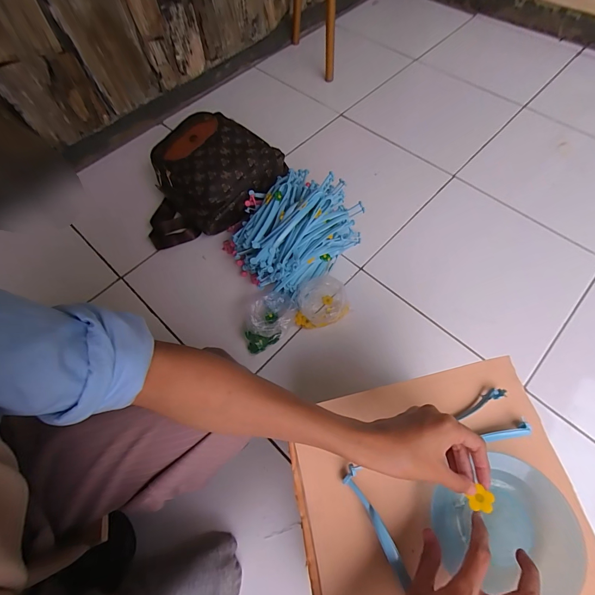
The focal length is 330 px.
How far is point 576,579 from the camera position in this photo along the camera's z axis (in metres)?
0.28

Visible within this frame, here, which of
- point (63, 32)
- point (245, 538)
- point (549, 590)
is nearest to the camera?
point (549, 590)

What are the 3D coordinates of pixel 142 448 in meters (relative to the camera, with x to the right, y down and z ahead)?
(-0.156, 0.153, 0.329)

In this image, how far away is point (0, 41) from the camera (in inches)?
25.72

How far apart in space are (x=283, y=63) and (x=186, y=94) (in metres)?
0.36

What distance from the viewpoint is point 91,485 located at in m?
0.34

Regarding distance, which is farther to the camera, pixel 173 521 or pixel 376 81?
pixel 376 81

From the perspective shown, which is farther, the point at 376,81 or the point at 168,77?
the point at 376,81

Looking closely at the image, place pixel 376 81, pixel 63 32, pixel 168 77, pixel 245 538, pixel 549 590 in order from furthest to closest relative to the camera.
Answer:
pixel 376 81
pixel 168 77
pixel 63 32
pixel 245 538
pixel 549 590

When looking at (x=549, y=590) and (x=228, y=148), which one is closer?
(x=549, y=590)

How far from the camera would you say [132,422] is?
1.080ft

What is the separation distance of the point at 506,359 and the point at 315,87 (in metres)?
0.98

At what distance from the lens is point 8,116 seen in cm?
74.7

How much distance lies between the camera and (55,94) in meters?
0.77

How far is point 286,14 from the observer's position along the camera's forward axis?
1083 mm

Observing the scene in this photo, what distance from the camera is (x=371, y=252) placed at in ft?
2.54

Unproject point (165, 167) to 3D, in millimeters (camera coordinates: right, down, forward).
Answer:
(-291, -288, 720)

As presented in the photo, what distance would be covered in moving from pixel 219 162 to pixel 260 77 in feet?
1.75

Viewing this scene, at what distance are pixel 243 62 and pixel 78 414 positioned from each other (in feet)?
3.78

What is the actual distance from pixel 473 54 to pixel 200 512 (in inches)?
59.82

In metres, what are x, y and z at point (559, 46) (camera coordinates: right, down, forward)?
(0.863, -0.825, 1.072)

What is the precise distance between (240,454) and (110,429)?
0.942ft

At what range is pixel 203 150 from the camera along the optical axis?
71.6 cm
